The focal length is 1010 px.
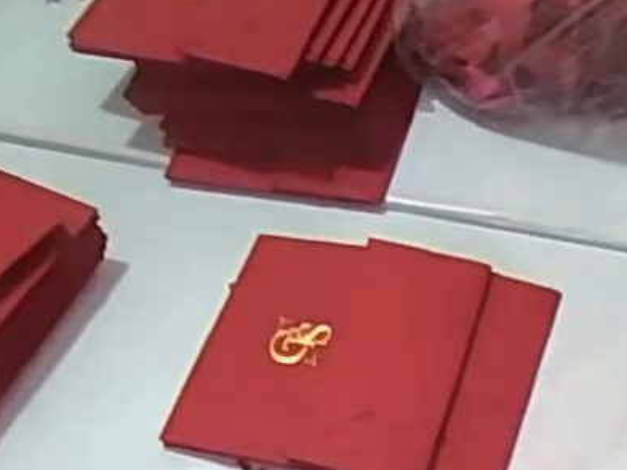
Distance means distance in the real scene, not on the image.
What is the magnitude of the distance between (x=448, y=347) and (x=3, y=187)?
0.862 feet

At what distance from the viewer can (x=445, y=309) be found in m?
0.535

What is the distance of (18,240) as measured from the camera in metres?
0.560

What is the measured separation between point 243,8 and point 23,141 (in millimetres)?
180

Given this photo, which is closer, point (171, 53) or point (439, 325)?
point (439, 325)

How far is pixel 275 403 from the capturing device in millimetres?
510

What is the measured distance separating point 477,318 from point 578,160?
0.133 m

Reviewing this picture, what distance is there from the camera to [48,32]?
77.5 cm

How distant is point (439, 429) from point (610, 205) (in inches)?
7.01

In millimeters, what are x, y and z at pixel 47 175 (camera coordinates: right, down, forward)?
(-170, -37, 682)

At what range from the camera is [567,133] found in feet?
1.989

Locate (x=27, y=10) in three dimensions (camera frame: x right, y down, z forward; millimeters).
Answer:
(-205, -162, 783)

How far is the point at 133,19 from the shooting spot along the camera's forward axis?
630 millimetres

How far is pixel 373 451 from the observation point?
482 millimetres

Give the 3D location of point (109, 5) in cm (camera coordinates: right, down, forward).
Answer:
(-12.2, -13.9, 64.9)

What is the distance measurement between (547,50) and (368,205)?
13.5 centimetres

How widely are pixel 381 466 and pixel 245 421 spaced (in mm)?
75

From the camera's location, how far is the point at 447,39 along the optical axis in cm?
61.2

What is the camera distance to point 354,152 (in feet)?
2.096
